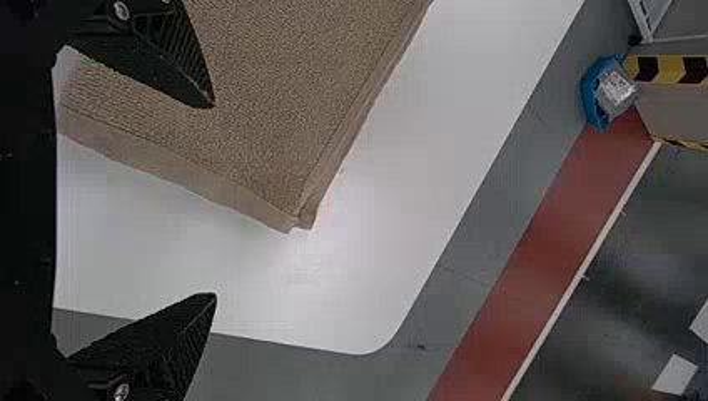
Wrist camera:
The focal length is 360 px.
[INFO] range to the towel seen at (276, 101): 24 cm
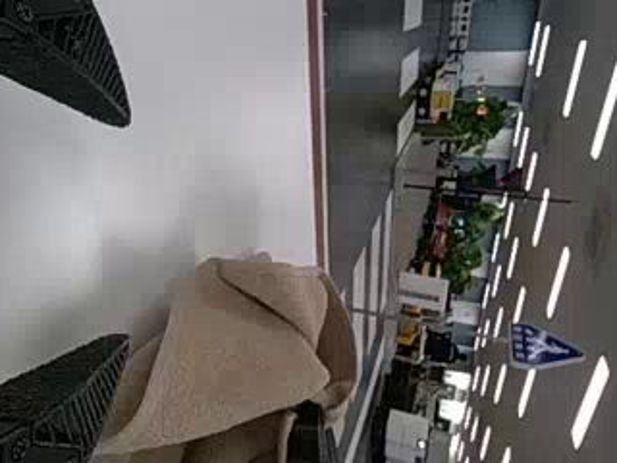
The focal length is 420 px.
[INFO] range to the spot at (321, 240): 351 cm
